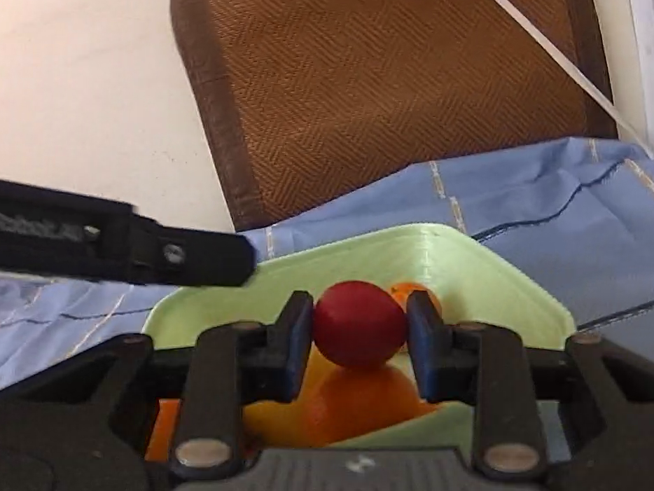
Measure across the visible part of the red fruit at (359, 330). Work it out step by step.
Real span: about 2.3 cm
Edge pixels: (359, 281), (359, 368)
Span in the image = 368 - 281 = 87 px
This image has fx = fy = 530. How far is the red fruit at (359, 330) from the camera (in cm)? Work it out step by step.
Distance = focal length * real span / span in the image = 530 * 2.3 / 87 = 14.0 cm
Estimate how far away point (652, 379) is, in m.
0.072
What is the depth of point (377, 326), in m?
0.129
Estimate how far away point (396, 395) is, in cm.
14.9
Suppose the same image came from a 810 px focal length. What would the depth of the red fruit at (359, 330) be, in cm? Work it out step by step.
Distance = focal length * real span / span in the image = 810 * 2.3 / 87 = 21.4 cm
